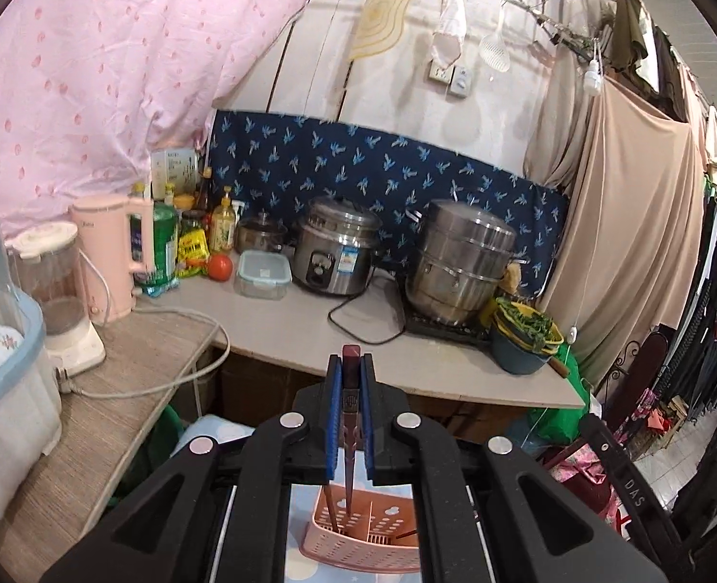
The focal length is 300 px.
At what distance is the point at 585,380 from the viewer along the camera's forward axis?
102.0 centimetres

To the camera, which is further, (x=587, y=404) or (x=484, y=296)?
(x=587, y=404)

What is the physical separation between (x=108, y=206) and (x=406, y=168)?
2.974 ft

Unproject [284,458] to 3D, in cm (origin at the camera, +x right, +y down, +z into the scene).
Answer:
(-1.8, 4.2, 6.5)

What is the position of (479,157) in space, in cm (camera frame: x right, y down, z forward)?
(50.1, -54.8, 105.5)

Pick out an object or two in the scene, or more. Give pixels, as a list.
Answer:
- dark red chopstick (349, 435)
- pink caddy (364, 541)

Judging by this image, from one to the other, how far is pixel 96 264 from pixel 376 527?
636mm

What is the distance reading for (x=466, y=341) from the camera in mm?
826

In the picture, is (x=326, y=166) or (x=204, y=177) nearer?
(x=204, y=177)

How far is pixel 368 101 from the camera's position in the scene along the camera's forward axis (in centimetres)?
97.0

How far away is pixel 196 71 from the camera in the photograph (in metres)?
0.616

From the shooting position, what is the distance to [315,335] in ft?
2.286

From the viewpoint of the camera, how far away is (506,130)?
1.000 meters

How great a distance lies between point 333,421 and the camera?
82 millimetres

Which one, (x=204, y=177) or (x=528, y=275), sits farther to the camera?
(x=528, y=275)

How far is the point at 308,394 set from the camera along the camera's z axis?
0.098 metres

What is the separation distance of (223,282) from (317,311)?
0.288 m

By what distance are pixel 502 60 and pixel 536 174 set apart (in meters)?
0.502
